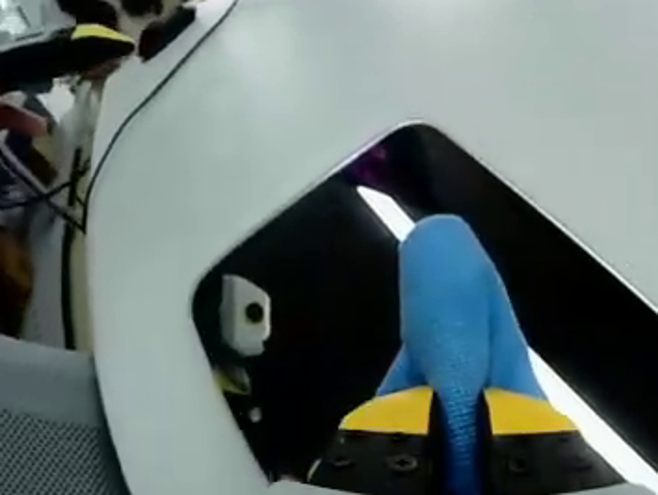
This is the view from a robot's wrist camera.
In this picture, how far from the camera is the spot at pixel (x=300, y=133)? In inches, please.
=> 9.3 in
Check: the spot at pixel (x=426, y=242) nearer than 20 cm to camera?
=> Yep
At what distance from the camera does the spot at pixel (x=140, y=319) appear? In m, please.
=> 0.219 m
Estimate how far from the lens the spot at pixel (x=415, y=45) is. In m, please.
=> 0.240 m
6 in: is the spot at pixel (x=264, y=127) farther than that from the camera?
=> Yep
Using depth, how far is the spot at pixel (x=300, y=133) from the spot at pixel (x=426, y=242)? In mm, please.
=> 134 mm
